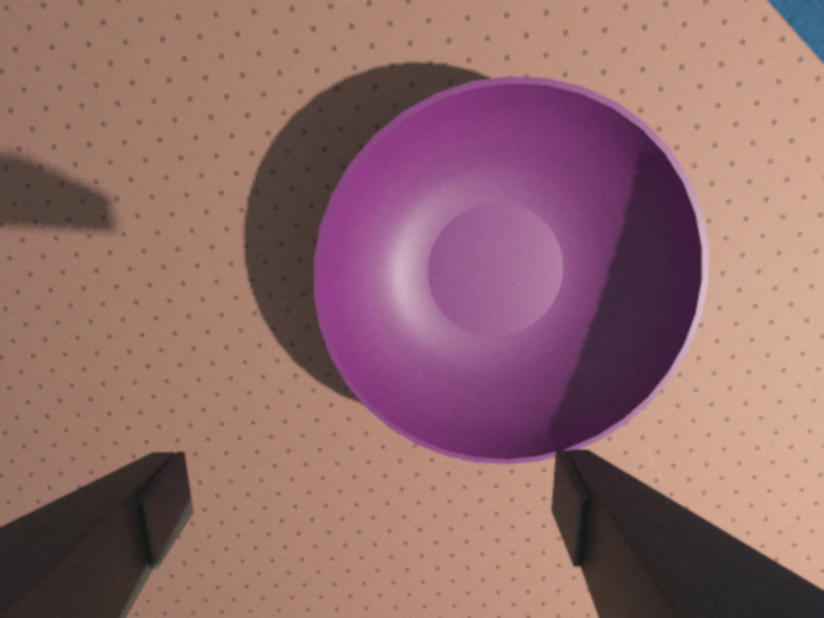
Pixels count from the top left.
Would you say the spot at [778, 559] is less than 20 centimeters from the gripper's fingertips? Nope.
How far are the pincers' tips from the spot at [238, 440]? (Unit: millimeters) 253
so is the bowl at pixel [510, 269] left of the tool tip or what Nope.
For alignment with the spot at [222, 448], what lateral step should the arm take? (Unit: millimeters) left: 118
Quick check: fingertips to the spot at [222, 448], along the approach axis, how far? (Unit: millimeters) 202
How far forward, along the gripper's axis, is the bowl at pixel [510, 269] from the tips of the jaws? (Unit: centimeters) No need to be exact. 20
